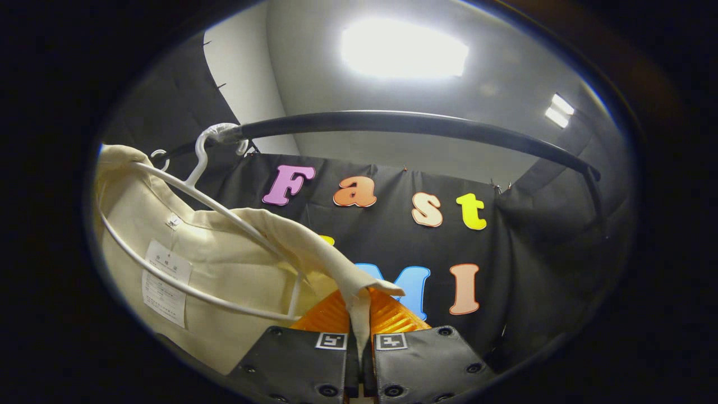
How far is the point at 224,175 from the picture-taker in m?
0.885

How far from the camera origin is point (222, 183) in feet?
2.846

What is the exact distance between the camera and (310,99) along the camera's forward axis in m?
1.547

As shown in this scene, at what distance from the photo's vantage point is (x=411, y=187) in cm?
93.9

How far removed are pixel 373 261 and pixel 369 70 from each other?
1674 millimetres

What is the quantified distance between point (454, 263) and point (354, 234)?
458mm

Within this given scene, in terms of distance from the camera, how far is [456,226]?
0.765 metres

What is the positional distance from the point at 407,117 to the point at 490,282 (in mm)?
821

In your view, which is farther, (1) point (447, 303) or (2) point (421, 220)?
(2) point (421, 220)

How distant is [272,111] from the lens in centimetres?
158.9

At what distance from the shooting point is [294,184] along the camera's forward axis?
942mm

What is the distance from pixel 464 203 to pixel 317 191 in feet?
2.602

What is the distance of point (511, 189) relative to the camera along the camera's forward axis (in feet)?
2.312

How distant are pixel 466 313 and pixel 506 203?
2.159ft

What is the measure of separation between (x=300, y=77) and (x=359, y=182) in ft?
4.883

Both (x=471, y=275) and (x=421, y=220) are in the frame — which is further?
(x=421, y=220)

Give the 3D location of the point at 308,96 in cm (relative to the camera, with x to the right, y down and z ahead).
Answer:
(-55.5, -132.5, 151.3)

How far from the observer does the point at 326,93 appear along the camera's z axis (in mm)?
1463

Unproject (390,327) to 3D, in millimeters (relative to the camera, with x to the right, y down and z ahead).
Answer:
(17, 76, 77)

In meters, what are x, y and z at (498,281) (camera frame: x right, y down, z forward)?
(0.593, 0.370, 0.532)
